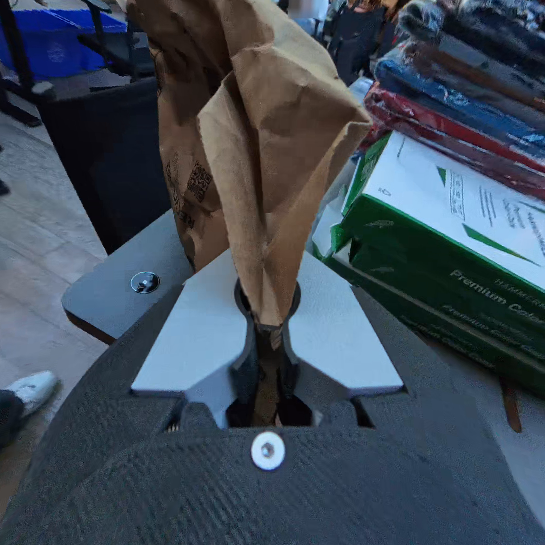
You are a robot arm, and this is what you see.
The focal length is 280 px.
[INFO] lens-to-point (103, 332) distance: 31.7 cm
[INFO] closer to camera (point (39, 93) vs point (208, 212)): Point (208, 212)
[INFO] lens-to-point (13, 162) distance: 155.1 cm
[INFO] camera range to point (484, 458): 5.5 cm
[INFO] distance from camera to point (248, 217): 8.3 cm
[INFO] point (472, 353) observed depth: 43.5 cm
